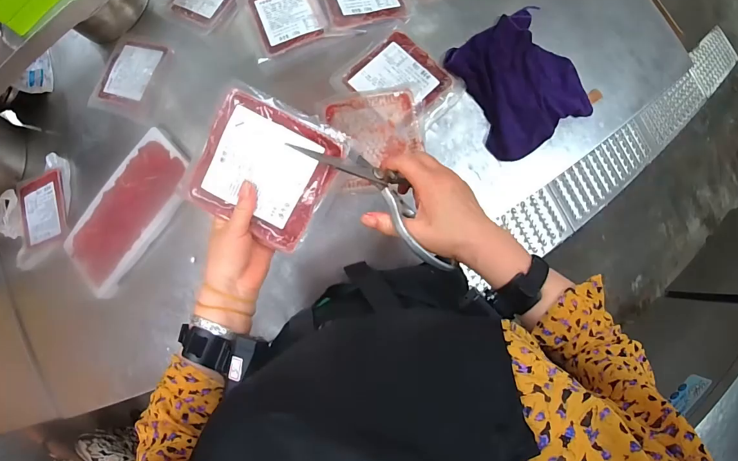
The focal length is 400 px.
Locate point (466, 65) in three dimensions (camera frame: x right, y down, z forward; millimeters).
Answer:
(158, -251, 563)

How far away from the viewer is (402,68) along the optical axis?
563 mm

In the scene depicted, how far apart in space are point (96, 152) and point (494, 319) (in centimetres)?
68.8

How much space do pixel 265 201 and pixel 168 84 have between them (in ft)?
1.151

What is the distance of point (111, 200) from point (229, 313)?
344mm

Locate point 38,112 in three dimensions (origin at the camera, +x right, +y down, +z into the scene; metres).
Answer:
(-0.687, -0.225, 0.581)

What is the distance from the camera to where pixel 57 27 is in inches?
11.99

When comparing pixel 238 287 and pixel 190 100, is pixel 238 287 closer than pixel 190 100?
Yes

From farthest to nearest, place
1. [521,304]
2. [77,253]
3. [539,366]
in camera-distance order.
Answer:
[77,253], [521,304], [539,366]

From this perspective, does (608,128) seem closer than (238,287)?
No

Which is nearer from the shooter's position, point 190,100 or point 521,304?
point 521,304

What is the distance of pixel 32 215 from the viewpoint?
0.555 metres

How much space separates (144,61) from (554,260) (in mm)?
1476

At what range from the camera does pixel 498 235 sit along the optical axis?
378 millimetres

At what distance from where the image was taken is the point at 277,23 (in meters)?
0.563

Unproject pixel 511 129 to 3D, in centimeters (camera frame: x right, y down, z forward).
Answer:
(21.8, -14.4, 55.4)

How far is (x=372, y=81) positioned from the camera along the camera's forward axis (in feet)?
1.855

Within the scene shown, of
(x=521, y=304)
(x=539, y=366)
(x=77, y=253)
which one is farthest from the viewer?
(x=77, y=253)

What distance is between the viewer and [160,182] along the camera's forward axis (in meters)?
0.543

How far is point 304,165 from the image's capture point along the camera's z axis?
39.0 cm

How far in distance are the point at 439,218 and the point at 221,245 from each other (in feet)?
0.733

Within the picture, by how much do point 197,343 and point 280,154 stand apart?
21.3cm

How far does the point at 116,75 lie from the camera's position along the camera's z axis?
1.858ft
